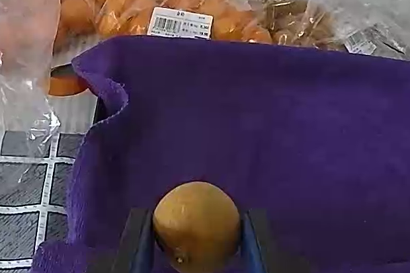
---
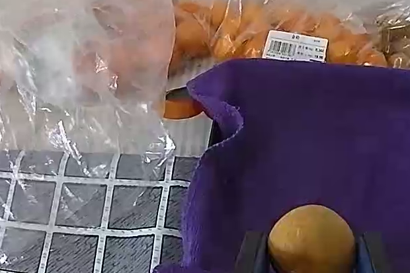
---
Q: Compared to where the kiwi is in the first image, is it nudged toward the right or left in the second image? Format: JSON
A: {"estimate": "right"}
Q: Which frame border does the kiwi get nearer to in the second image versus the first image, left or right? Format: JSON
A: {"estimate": "right"}
